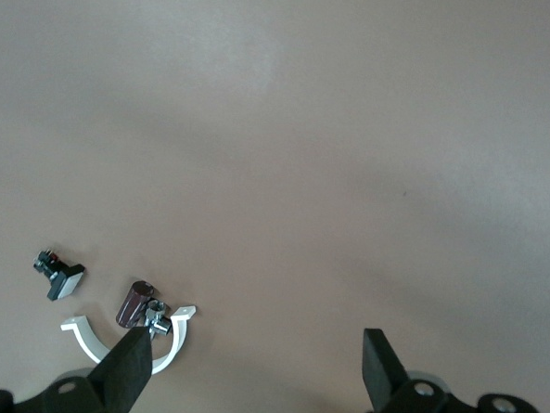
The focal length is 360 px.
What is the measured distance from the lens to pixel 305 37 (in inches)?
15.02

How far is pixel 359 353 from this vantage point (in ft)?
1.515

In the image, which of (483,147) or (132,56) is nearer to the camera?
(483,147)

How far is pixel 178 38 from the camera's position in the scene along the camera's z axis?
403 millimetres

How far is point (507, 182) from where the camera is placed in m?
0.384

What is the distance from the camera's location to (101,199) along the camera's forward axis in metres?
0.467

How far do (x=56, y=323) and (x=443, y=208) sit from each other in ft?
1.823

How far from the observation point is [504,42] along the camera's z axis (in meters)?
0.354

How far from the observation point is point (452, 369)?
0.447 m

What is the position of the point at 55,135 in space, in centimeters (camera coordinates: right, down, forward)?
(-27.8, -8.9, 45.5)

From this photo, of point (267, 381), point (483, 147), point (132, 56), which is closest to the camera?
point (483, 147)

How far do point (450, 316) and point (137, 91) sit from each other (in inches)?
18.16

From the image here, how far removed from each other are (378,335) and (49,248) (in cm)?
50.3

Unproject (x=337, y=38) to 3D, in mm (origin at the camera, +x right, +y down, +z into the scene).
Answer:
(65, -176, 377)

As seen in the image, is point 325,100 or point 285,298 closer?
point 325,100

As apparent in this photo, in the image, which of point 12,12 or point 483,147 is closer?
point 483,147

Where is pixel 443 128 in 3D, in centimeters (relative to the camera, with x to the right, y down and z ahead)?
(18.0, -8.3, 38.2)

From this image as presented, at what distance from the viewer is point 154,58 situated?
412 millimetres

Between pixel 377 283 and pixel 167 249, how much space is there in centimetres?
27.1

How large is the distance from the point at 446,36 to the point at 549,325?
350mm

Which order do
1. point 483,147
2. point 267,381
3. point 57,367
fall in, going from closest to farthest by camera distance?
point 483,147, point 267,381, point 57,367

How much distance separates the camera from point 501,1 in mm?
346

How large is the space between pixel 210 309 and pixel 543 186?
1.380ft
